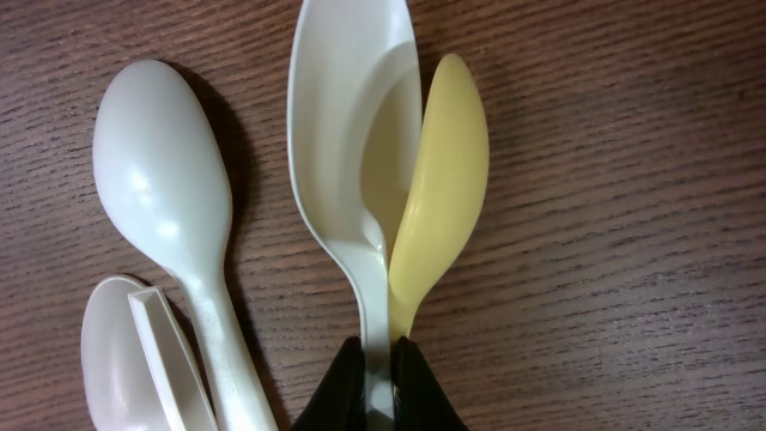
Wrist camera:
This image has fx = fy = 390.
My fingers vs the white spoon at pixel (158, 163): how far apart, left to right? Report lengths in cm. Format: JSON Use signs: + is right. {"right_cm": -5}
